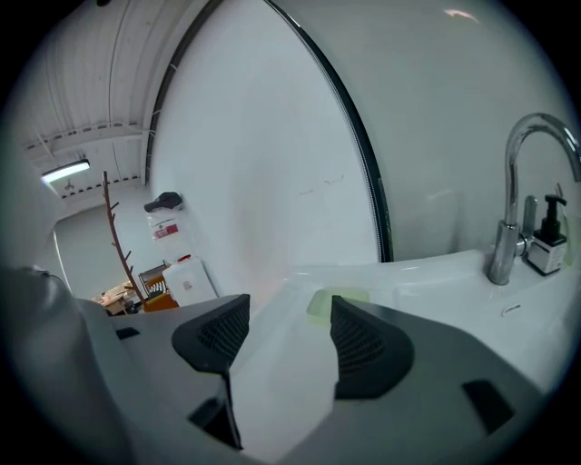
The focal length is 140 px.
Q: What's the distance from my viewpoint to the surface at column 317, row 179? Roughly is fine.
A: The depth is 29 cm.
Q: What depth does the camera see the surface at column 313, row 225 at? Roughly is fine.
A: 33 cm.
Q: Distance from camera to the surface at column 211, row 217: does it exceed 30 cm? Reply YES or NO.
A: YES.
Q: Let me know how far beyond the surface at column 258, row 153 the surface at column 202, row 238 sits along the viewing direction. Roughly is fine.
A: The surface at column 202, row 238 is 40 cm farther back.
